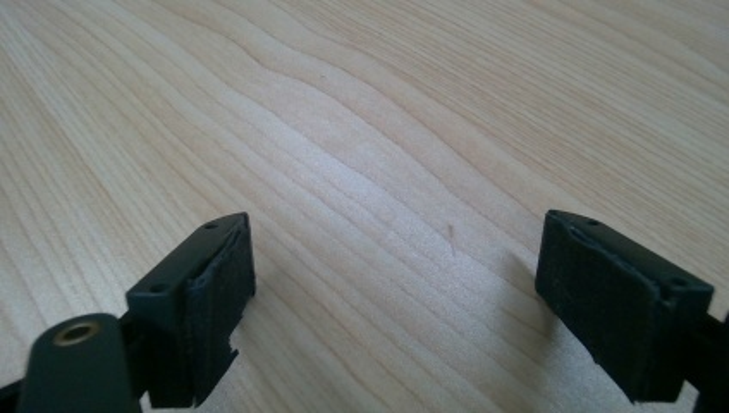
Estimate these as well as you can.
- Could you estimate how far the point at (549, 28) is from the camera?
- 15.7 cm
- For the log: distance between the point at (375, 129) and the point at (549, 28)?
- 9.3 cm
- Length of the straight line joining the point at (126, 86) and the point at (300, 124)?
- 6.9 cm
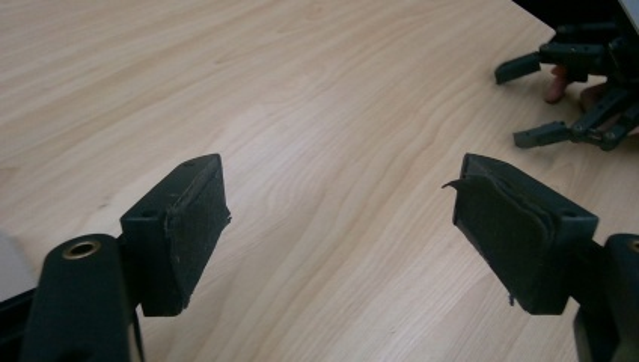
- Could you estimate how far the point at (464, 41) is from the camera?
- 38.0 cm
- For the log: distance between the point at (376, 168) and the point at (201, 44)?
- 20.3 cm
- Length of the straight line joining the point at (464, 41) and the point at (538, 138)?
- 15.5 cm
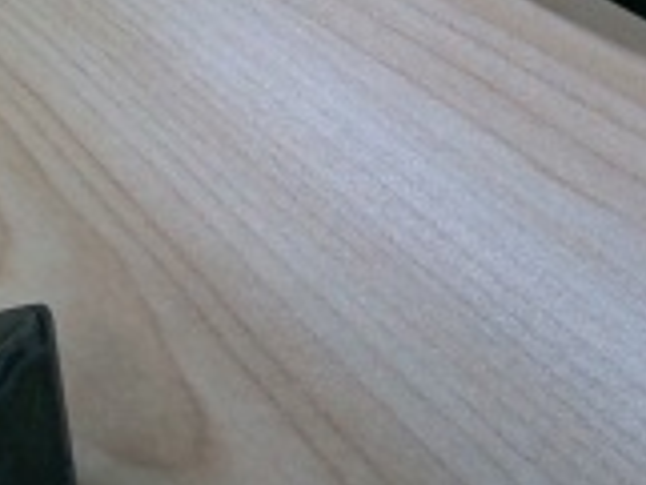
- Could you estimate how far the point at (419, 442) is from the camera?
- 9.6 cm
- For the log: distance between the point at (130, 430) and the point at (238, 242)?
- 2.6 cm
- Length of the straight line joining the point at (419, 442) and the point at (639, 326)?
- 3.0 cm
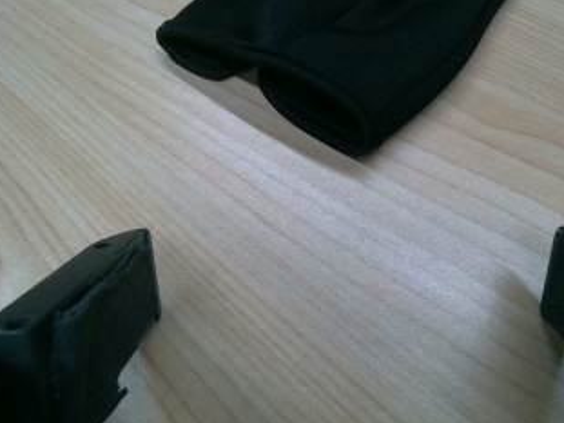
- Could you estimate how far the point at (202, 129) is from the camera?
- 12.3 cm
- For the log: distance between the point at (158, 44) and the point at (272, 334)?
- 10.8 cm
- Length of the straight line joining the point at (525, 291) and the point at (160, 338)?
- 8.9 cm
